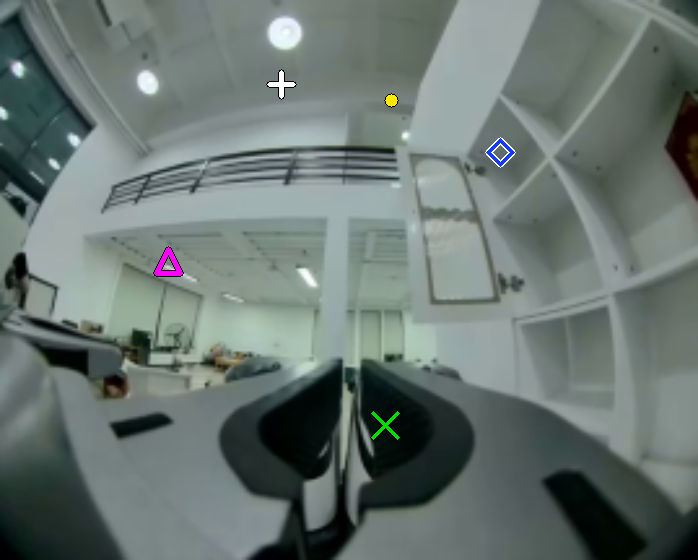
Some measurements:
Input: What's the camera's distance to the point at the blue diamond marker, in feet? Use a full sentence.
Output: The point at the blue diamond marker appears at a camera distance of 1.9 ft.
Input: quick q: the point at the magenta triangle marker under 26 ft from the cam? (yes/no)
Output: Yes
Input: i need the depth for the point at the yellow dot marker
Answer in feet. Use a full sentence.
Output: Along the camera's viewing axis, the point at the yellow dot marker is 8.7 ft out.
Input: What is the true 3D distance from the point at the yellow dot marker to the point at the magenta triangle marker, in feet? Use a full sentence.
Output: The point at the yellow dot marker and the point at the magenta triangle marker sit about 19.3 ft from each other.
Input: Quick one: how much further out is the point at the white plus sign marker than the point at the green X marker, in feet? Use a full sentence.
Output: Relative to the point at the green X marker, the point at the white plus sign marker is further back by 8.8 ft.
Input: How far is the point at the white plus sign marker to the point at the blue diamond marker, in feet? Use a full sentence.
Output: The estimated distance from the point at the blue diamond marker to the point at the white plus sign marker is 14.8 ft.
